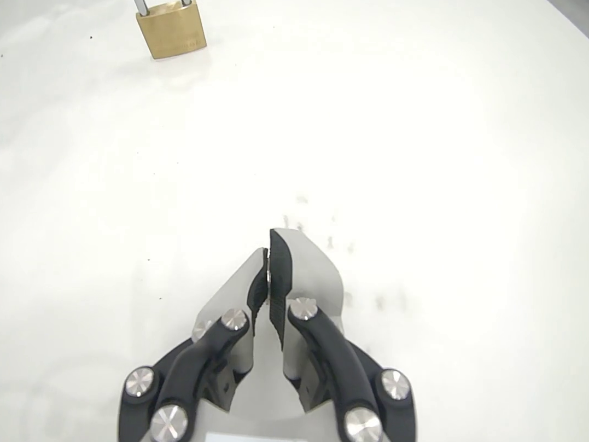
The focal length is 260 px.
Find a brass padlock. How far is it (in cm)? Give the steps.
Position in the image: (171, 23)
Edge pixels: (136, 18), (196, 3)
Size in pixels = sqrt((196 - 136)**2 + (18 - 3)**2) = 62 px
Actual size ~ 4.5 cm
Depth = focal length * actual size / size in pixels = 260 * 4.5 / 62 = 18.9 cm
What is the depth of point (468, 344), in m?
0.130
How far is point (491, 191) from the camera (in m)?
0.157
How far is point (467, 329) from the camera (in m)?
0.133
